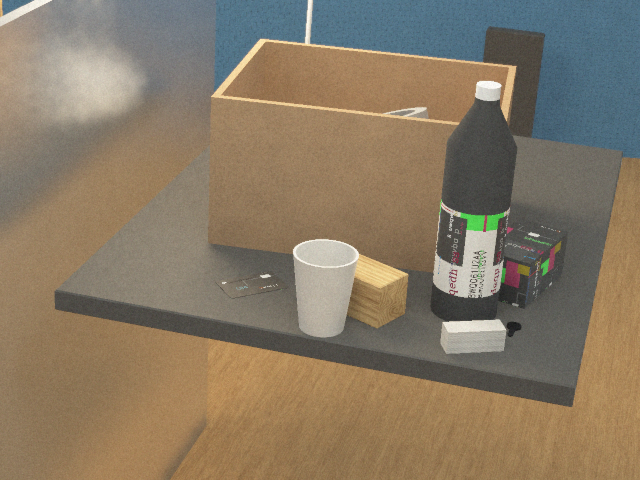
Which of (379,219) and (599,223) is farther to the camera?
(599,223)

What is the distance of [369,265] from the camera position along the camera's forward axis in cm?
170.5

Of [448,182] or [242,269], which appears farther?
[242,269]

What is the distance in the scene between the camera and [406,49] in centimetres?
435.5

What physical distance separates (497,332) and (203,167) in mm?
701

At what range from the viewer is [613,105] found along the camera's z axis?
440.6cm

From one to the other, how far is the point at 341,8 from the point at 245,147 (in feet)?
8.47

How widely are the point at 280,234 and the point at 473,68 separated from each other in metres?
0.41

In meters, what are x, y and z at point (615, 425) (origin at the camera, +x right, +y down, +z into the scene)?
(0.657, 0.413, 2.919)

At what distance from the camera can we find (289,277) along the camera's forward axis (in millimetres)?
1795

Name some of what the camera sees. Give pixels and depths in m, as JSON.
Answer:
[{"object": "cup", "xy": [324, 285], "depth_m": 1.606}, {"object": "bottle", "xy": [474, 211], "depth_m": 1.631}]

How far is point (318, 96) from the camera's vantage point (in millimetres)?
2068

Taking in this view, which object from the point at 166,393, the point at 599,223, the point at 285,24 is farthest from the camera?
the point at 285,24

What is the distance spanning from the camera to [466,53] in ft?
14.28

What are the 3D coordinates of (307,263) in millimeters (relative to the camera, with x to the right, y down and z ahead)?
(-15, 29, 1600)

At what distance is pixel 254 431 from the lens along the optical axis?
281.6 cm

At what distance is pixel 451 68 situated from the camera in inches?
79.13

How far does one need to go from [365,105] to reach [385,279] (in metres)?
0.47
